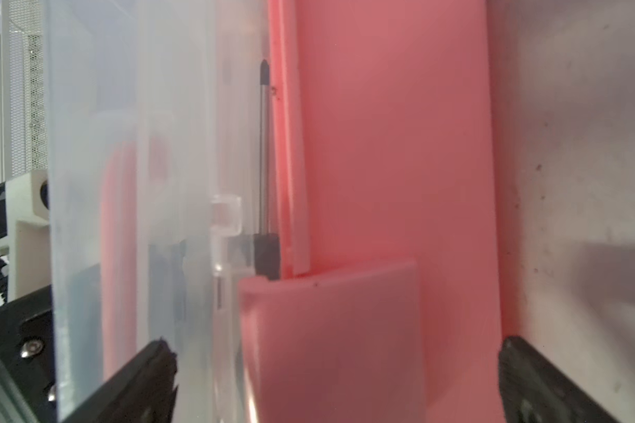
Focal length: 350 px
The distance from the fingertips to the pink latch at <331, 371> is 0.2 inches.
